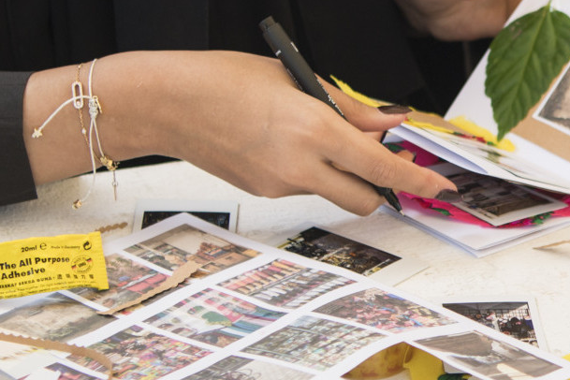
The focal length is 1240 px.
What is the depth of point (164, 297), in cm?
49.4
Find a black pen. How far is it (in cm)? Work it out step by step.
Location: (309, 82)
Opposite edges: (264, 19), (402, 211)
Apparent span = √((402 − 264)² + (211 − 19)²) = 236 px
True span ≈ 10.3 cm
Depth = focal length × true span ÷ apparent span = 1240 × 10.3 ÷ 236 = 54.1 cm
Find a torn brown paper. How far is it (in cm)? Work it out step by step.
Location: (160, 288)
Opposite edges: (102, 314), (198, 265)
Apparent span = √((198 − 102)² + (314 − 265)²) = 108 px
True span ≈ 4.4 cm
Depth = focal length × true span ÷ apparent span = 1240 × 4.4 ÷ 108 = 50.5 cm
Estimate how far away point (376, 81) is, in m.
0.771
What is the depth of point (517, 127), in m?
0.629
